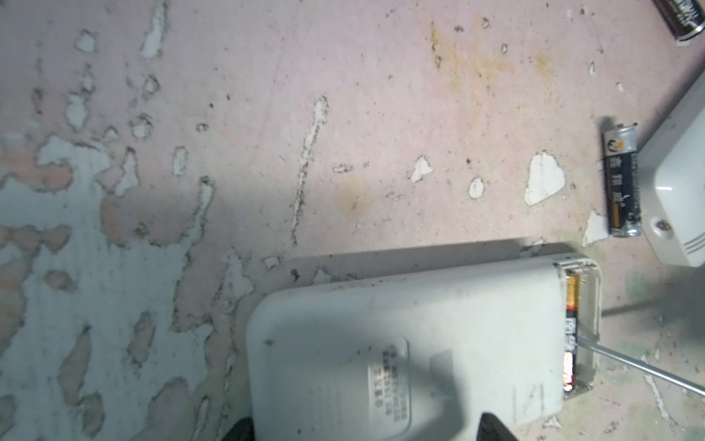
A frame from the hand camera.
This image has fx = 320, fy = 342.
how far between the surface at (83, 141) and the white remote seen at (390, 352)
0.094 m
From where this photo was taken, how far away is the white remote seen at (390, 352)?
0.088 m
For this image, determine the depth of the surface at (28, 97).
0.081 m
